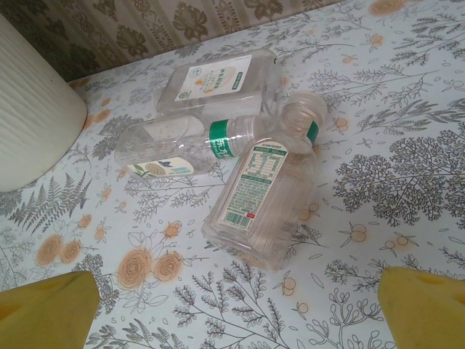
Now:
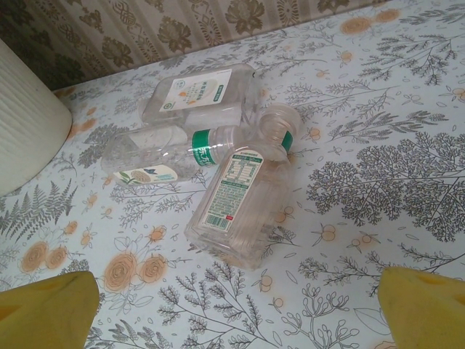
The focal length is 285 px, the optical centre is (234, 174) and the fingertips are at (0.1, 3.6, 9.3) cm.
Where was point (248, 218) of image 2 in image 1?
[271, 216]
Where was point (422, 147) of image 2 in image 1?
out of view
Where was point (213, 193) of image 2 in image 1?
[232, 188]
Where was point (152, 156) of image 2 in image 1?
[167, 148]
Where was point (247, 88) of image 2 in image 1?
[268, 75]
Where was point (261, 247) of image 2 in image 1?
[284, 246]
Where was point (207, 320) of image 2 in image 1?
[225, 323]
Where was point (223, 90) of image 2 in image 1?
[242, 78]
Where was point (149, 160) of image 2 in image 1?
[164, 152]
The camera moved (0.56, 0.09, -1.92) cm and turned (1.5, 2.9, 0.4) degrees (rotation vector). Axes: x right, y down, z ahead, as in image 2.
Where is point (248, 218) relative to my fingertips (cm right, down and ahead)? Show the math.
In image 1: (271, 216)
Lens distortion: small
Corrected for the turn = (271, 216) rotated by (-1.5, -2.9, -0.4) degrees = (257, 223)
Shift in x = 257 − 248 = 9 px, too small to triangulate
Depth by eye ≈ 22.2 cm
Right of the camera = (x − centre x) × depth ÷ focal length = (248 − 234) × 22.2 ÷ 285 = 1.1 cm
Down from the camera = (y − centre y) × depth ÷ focal length = (218 − 174) × 22.2 ÷ 285 = 3.4 cm
From the fingertips = (right, down, depth) − fingertips = (1.1, 3.4, 22.2) − (0.1, 3.6, 9.3) = (1.0, -0.2, 12.9) cm
Between the fingers? no
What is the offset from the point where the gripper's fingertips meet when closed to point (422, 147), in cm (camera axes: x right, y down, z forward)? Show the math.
In image 1: out of view, so can't triangulate
Depth by eye ≈ 25.9 cm
Right of the camera ≈ 17.3 cm
Down from the camera ≈ -2.4 cm
From the fingertips = (right, down, depth) − fingertips = (17.3, -2.4, 25.9) − (0.1, 3.6, 9.3) = (17.2, -6.0, 16.6) cm
Between the fingers? no
